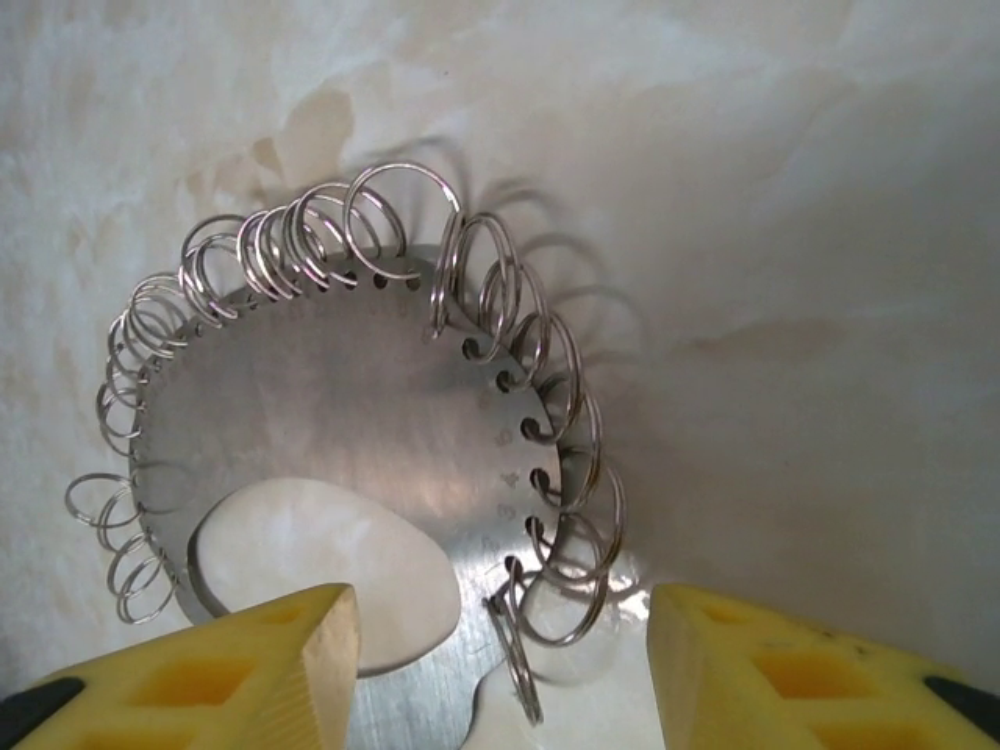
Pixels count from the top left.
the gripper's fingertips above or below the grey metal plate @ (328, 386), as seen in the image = below
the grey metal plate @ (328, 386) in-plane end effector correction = left 4.0 centimetres, then up 0.9 centimetres
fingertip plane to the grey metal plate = 6.0 centimetres
